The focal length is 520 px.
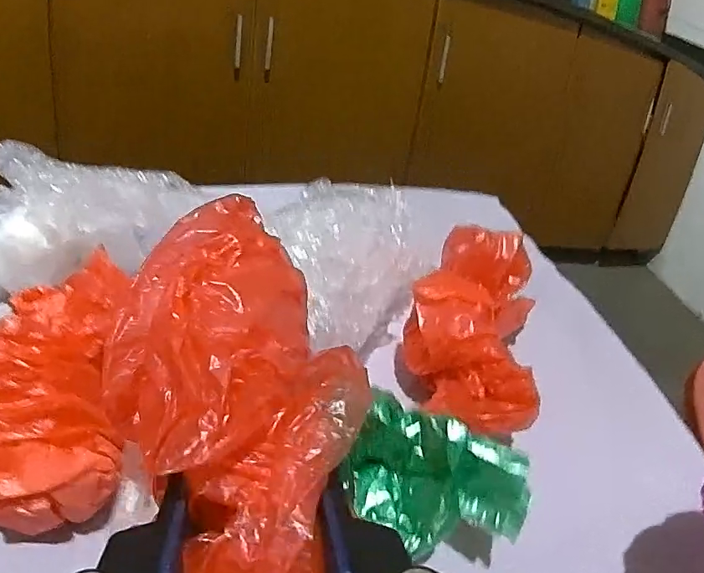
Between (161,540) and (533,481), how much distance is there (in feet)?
0.614

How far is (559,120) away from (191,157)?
36.31 inches

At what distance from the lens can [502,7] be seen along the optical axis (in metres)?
1.020

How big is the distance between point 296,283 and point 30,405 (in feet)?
0.308

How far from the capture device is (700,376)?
12.96 inches

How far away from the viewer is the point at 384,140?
1127 millimetres

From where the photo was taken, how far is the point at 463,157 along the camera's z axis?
1.216m

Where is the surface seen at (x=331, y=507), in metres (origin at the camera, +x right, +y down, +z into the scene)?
(-0.003, 0.045, 0.099)

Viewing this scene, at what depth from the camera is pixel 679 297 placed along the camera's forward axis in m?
1.621

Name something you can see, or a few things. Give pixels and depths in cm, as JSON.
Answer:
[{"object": "large orange plastic bag", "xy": [225, 349], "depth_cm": 11.9}, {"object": "smaller orange bag", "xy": [477, 330], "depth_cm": 22.6}, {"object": "green bag", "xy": [425, 472], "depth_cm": 16.7}]

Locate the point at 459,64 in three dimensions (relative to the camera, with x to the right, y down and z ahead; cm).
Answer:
(25.7, -50.0, 107.1)

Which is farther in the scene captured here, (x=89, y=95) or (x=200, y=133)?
(x=200, y=133)

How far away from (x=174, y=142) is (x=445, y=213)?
0.732m

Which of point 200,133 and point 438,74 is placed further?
point 438,74

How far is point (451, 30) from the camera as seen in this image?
3.345 ft

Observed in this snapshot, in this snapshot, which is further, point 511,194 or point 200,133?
point 511,194

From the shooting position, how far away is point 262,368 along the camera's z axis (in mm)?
118

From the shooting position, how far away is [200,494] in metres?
0.098
